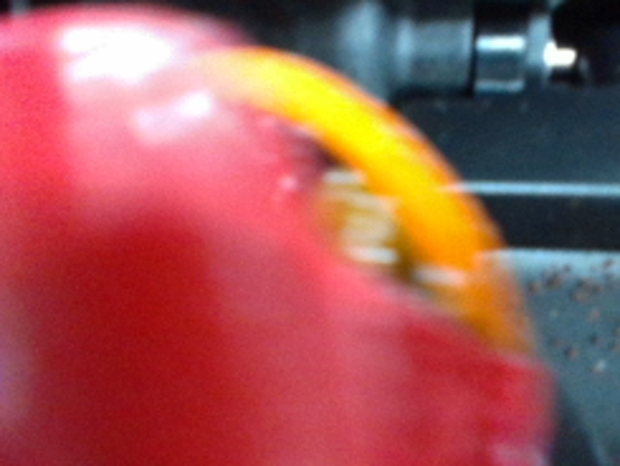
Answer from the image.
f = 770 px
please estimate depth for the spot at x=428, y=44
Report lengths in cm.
Close to 7.3 centimeters.
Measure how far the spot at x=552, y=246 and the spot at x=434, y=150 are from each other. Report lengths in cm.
Best guess: 1.6 centimeters.
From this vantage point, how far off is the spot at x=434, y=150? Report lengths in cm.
7.1 centimeters from the camera.
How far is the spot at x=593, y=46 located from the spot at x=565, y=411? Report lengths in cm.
Roughly 3.6 centimeters in a straight line.
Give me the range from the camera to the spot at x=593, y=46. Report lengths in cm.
Maybe 7.7 centimeters.
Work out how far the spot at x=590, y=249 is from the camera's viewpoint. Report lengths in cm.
7.5 centimeters, roughly.
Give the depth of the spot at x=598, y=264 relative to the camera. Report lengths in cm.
I'd estimate 7.4 centimeters.
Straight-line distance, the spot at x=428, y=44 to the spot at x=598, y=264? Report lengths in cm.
Around 2.7 centimeters.
